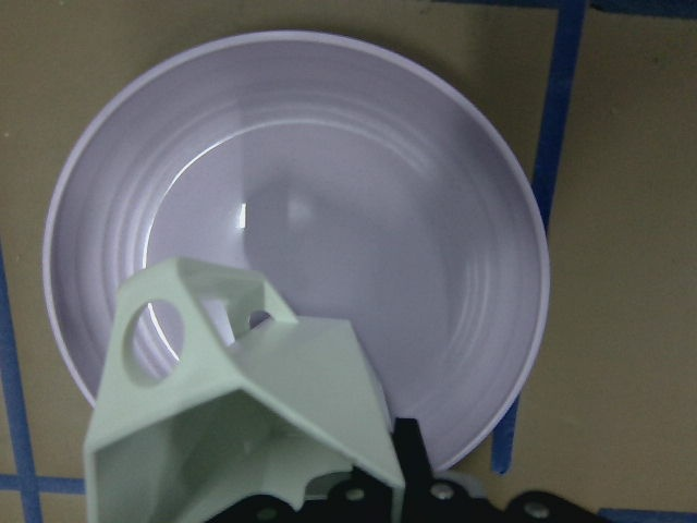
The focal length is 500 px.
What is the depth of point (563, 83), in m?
0.20
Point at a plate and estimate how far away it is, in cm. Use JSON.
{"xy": [308, 158], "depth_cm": 20.7}
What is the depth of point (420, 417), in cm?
23.3
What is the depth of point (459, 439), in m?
0.22
